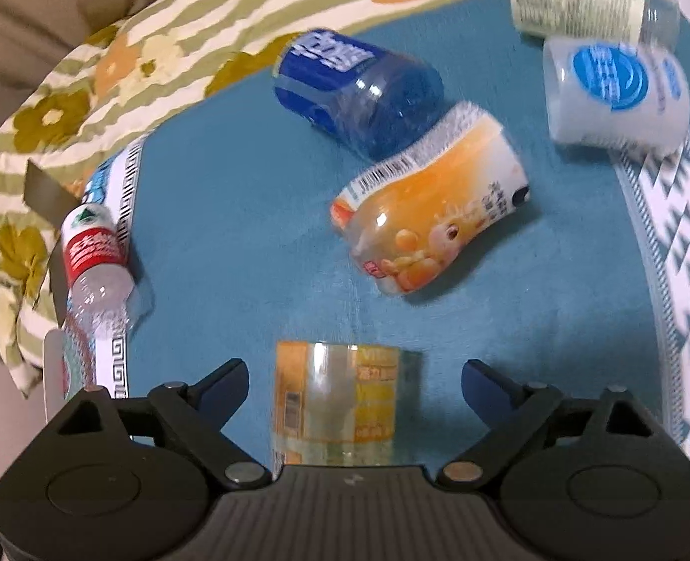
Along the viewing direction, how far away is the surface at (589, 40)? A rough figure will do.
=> 123 mm
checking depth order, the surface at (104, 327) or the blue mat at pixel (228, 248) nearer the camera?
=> The blue mat at pixel (228, 248)
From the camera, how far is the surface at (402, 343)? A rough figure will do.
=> 197 mm
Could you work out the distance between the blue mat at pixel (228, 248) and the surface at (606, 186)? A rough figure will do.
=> 250 mm
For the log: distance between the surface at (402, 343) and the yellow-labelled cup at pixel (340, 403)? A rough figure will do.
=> 65 mm
